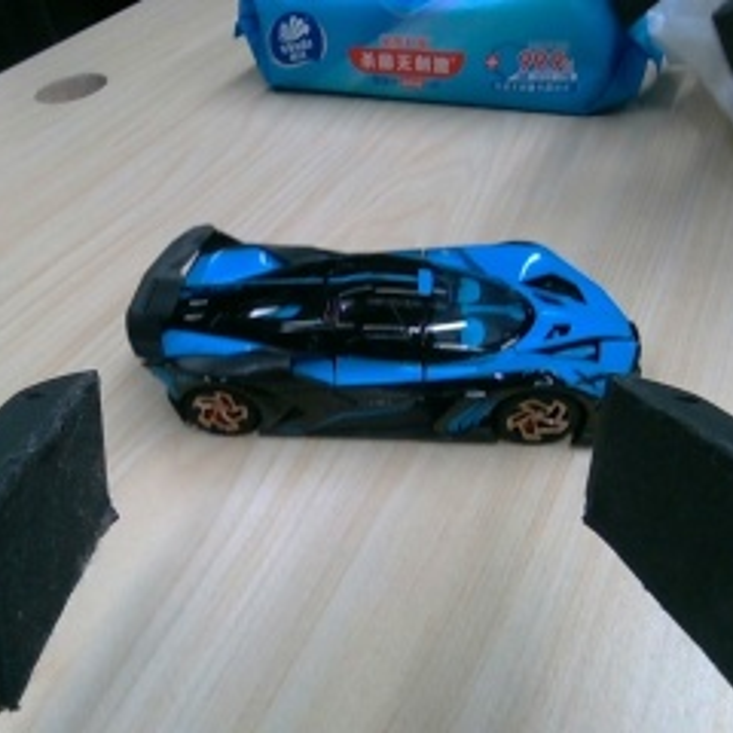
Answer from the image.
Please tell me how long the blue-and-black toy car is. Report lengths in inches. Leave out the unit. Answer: 5.9
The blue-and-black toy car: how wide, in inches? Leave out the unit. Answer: 2.2
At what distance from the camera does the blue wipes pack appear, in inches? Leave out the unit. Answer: 12.4
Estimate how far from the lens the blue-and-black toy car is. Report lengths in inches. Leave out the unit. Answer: 7.4
